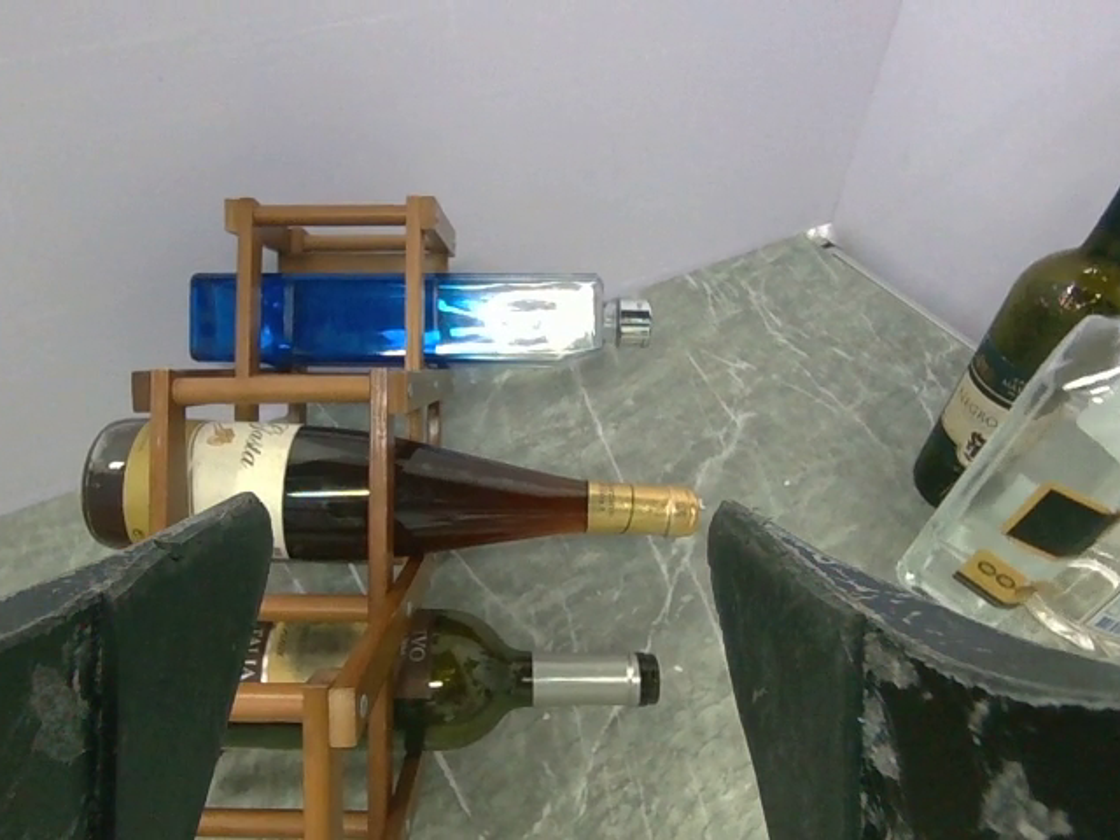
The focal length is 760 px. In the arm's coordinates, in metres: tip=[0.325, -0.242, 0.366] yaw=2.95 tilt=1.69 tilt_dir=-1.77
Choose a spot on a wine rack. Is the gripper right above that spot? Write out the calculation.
Wine rack: pixel (336, 704)
Spot straight below the gripper: below the picture
Error right in the picture ≈ -0.054 m
Error up in the picture ≈ 0.018 m
Picture right, in the arm's axes = (cos(yaw), sin(yaw)) = (cos(2.95), sin(2.95)) = (-0.982, 0.190)
Picture up, in the arm's axes = (-sin(yaw), cos(yaw)) = (-0.190, -0.982)
Move = error right * picture right + error up * picture up = -0.054 * (-0.982, 0.190) + 0.018 * (-0.190, -0.982) = (0.050, -0.028) m
New position = tip + move = (0.325, -0.242) + (0.050, -0.028) = (0.375, -0.270) m
Distance to move = sqrt(0.050^2 + (-0.028)^2) = 0.057 m
Lined up (within 0.02 m)? 0.057 >= 0.02, so no
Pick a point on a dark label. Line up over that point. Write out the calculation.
Dark label: pixel (1063, 520)
Spot straight below the gripper: below the picture
Error right in the picture ≈ 0.265 m
Error up in the picture ≈ 0.131 m
Picture right, in the arm's axes = (cos(yaw), sin(yaw)) = (cos(2.95), sin(2.95)) = (-0.982, 0.190)
Picture up, in the arm's axes = (-sin(yaw), cos(yaw)) = (-0.190, -0.982)
Move = error right * picture right + error up * picture up = 0.265 * (-0.982, 0.190) + 0.131 * (-0.190, -0.982) = (-0.285, -0.078) m
New position = tip + move = (0.325, -0.242) + (-0.285, -0.078) = (0.040, -0.320) m
Distance to move = sqrt((-0.285)^2 + (-0.078)^2) = 0.295 m
Lined up to begin with (within 0.02 m)? 0.295 >= 0.02, so no
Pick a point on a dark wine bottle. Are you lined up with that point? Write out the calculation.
Dark wine bottle: pixel (466, 678)
Spot straight below the gripper: below the picture
Error right in the picture ≈ -0.022 m
Error up in the picture ≈ 0.094 m
Picture right, in the arm's axes = (cos(yaw), sin(yaw)) = (cos(2.95), sin(2.95)) = (-0.982, 0.190)
Picture up, in the arm's axes = (-sin(yaw), cos(yaw)) = (-0.190, -0.982)
Move = error right * picture right + error up * picture up = -0.022 * (-0.982, 0.190) + 0.094 * (-0.190, -0.982) = (0.004, -0.096) m
New position = tip + move = (0.325, -0.242) + (0.004, -0.096) = (0.329, -0.338) m
Distance to move = sqrt(0.004^2 + (-0.096)^2) = 0.096 m
Lined up (within 0.02 m)? 0.096 >= 0.02, so no
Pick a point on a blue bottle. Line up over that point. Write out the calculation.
Blue bottle: pixel (511, 319)
Spot straight below the gripper: below the picture
Error right in the picture ≈ 0.000 m
Error up in the picture ≈ 0.317 m
Picture right, in the arm's axes = (cos(yaw), sin(yaw)) = (cos(2.95), sin(2.95)) = (-0.982, 0.190)
Picture up, in the arm's axes = (-sin(yaw), cos(yaw)) = (-0.190, -0.982)
Move = error right * picture right + error up * picture up = 0.000 * (-0.982, 0.190) + 0.317 * (-0.190, -0.982) = (-0.060, -0.311) m
New position = tip + move = (0.325, -0.242) + (-0.060, -0.311) = (0.265, -0.553) m
Distance to move = sqrt((-0.060)^2 + (-0.311)^2) = 0.317 m
Lined up to begin with (within 0.02 m)? 0.317 >= 0.02, so no
